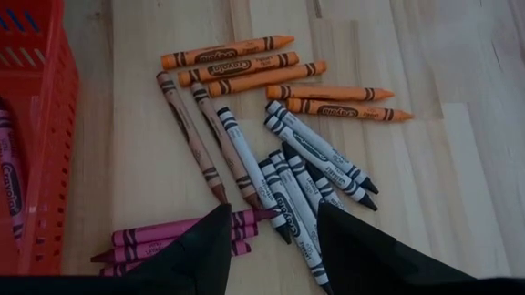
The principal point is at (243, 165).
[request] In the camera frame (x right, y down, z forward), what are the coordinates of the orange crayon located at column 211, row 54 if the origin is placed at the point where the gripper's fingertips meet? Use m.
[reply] (-0.033, -0.090, 0.081)
